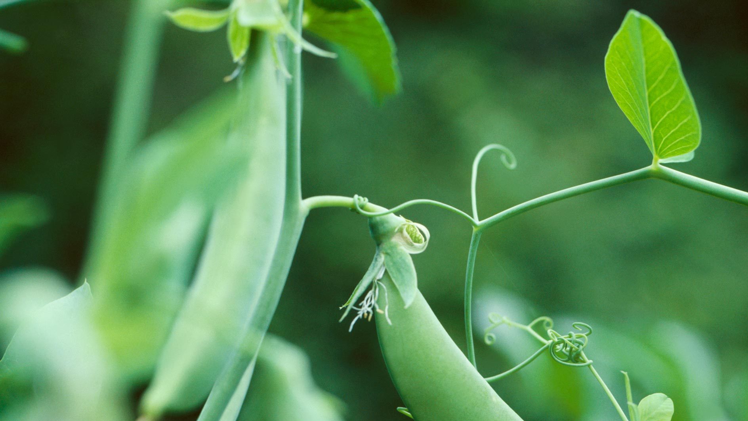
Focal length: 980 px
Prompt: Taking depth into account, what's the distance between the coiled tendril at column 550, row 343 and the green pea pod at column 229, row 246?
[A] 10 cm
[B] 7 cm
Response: B

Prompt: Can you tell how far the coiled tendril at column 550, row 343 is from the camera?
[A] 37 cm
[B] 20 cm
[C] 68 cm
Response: B

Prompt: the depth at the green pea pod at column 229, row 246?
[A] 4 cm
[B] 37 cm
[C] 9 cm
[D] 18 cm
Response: D

